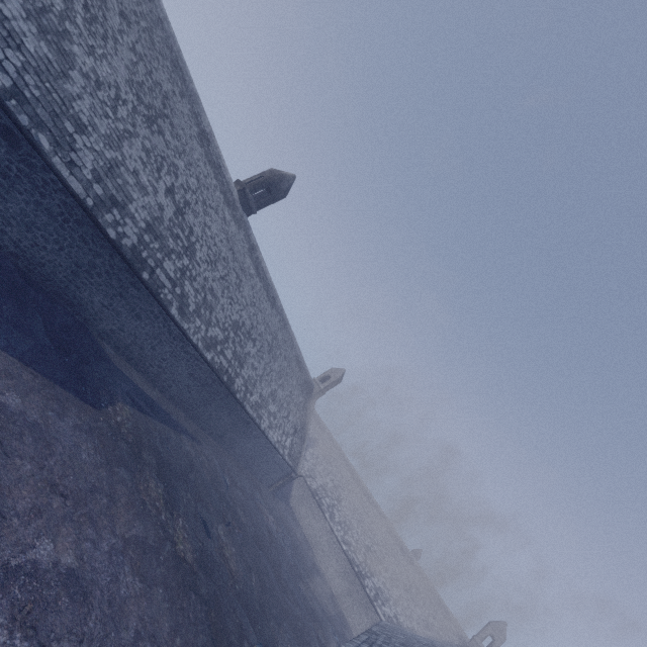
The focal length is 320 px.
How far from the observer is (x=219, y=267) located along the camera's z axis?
60.1 feet

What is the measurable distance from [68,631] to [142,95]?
52.9 feet

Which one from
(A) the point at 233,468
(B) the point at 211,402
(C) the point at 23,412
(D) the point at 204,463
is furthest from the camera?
(A) the point at 233,468

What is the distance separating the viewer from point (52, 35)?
31.0ft

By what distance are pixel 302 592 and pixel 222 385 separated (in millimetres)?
15014

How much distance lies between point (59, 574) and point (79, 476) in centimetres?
238

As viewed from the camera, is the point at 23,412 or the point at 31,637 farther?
the point at 23,412

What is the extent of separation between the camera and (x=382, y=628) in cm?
2177

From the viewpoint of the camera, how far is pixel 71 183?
1012 centimetres

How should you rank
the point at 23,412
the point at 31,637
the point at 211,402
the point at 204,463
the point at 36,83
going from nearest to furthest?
the point at 31,637
the point at 23,412
the point at 36,83
the point at 204,463
the point at 211,402

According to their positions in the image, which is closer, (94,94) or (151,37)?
(94,94)

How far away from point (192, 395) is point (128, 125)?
1313 centimetres

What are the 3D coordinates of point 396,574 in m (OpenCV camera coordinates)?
(7.96, 27.28, 35.12)

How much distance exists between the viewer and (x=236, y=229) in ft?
65.9

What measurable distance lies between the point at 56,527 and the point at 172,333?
9695 mm

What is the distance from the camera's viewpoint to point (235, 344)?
19875 mm

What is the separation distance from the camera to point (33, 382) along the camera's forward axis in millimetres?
8281

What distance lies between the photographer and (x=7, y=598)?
16.4 ft

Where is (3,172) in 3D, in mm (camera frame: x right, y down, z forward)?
(-9195, -4343, 9297)

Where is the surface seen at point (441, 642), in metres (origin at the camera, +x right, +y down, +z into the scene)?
(9.85, 26.67, 27.05)

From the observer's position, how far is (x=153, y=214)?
13328mm

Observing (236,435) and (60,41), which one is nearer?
(60,41)

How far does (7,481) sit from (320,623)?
23.6 meters
